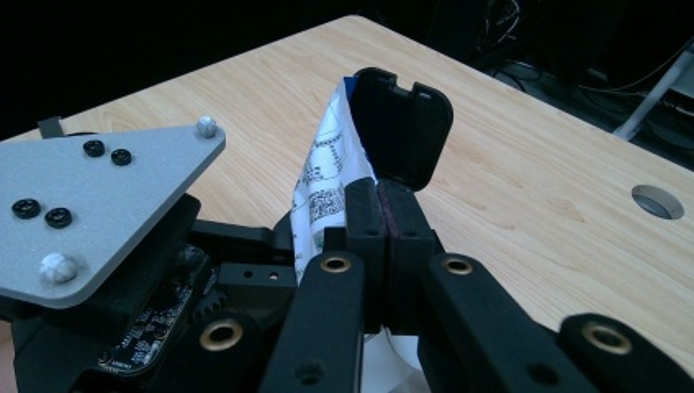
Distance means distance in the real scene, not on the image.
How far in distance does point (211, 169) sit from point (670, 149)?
1829 mm

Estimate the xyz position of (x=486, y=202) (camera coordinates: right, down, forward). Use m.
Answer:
(0.146, 0.006, 0.370)

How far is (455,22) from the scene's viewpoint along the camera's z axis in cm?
140.2

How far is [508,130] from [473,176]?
10.6 cm

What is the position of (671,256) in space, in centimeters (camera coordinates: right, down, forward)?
(30.8, 5.7, 33.4)

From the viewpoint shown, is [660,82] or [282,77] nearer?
[282,77]

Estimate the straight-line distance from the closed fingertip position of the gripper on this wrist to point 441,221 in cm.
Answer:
25.3

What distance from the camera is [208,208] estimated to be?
348mm

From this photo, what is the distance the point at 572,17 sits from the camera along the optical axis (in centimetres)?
142.3

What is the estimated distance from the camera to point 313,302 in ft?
0.199

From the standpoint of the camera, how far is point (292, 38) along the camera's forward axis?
0.590m

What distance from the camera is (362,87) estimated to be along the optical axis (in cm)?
22.8

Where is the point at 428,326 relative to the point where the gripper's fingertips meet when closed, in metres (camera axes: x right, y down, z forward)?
(0.008, 0.020, -0.039)

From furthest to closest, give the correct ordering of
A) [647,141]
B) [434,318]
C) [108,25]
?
[647,141], [108,25], [434,318]

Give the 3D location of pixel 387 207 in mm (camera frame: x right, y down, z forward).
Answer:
(11, 3, 95)

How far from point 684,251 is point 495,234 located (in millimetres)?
181

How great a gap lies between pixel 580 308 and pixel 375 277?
0.295m

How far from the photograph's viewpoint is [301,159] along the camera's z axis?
1.312 feet

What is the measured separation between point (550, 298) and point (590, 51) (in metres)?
1.378

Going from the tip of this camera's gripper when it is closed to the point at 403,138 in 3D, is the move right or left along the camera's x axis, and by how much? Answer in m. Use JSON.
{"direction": "right", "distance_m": 0.028}

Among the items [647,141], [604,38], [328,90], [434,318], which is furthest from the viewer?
[647,141]

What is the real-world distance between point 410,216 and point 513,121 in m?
0.437

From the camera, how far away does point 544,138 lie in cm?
44.3

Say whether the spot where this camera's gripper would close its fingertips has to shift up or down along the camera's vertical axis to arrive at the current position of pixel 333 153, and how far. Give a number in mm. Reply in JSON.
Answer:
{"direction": "up", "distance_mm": 25}

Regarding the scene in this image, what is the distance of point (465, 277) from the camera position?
6.8 centimetres

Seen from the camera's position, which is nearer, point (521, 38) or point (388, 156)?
point (388, 156)

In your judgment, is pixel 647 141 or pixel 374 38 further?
pixel 647 141
